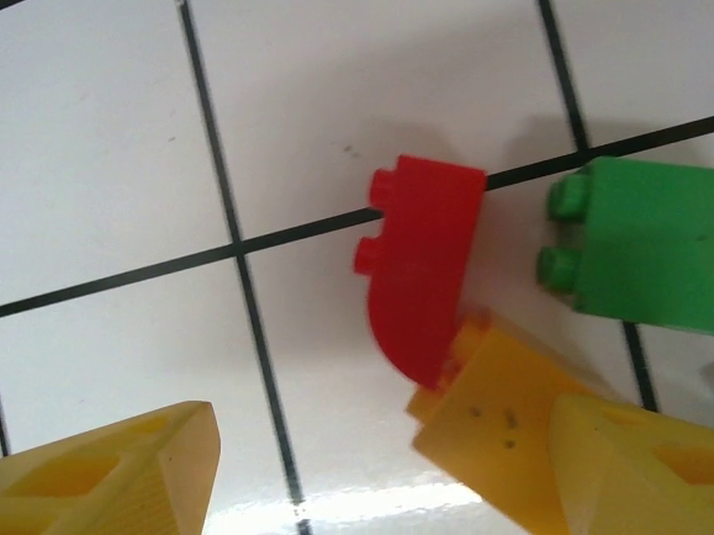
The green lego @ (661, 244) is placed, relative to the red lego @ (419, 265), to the right in this shot.
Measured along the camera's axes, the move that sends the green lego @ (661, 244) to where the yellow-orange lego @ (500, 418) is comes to 3.0cm to the left, 3.5cm down and 0.5cm forward.
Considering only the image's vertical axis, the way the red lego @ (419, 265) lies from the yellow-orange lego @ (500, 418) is up.
